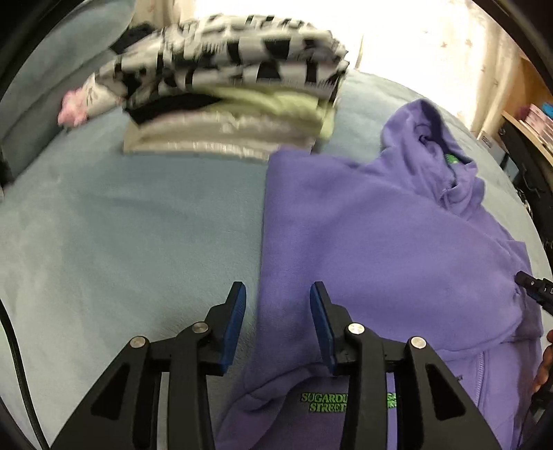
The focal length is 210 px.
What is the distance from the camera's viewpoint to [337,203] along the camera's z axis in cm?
17.3

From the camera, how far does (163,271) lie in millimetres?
145

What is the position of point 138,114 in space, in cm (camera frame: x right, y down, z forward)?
(-17.8, -15.8, 20.2)

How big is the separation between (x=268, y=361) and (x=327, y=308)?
0.161ft

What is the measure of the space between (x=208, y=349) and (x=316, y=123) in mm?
217

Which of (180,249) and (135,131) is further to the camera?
(135,131)

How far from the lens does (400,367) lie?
6.2cm

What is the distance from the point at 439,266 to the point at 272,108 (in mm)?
215

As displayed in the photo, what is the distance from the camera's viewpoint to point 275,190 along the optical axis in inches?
7.02

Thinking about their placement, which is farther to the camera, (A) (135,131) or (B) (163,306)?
(A) (135,131)

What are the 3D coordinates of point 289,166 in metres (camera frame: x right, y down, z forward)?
(0.014, -0.064, 0.190)

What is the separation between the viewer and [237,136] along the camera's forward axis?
0.725ft

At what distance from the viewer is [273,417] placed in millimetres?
88

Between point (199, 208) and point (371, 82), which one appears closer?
point (199, 208)

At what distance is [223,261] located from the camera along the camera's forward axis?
15.5 cm

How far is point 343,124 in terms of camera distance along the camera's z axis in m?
0.321

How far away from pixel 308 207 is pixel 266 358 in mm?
115

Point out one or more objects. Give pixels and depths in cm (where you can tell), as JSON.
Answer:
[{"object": "purple zip hoodie", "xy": [380, 225], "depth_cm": 16.5}, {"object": "wooden shelf", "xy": [524, 130]}, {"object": "pale blue bed cover", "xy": [138, 225], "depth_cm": 16.9}]
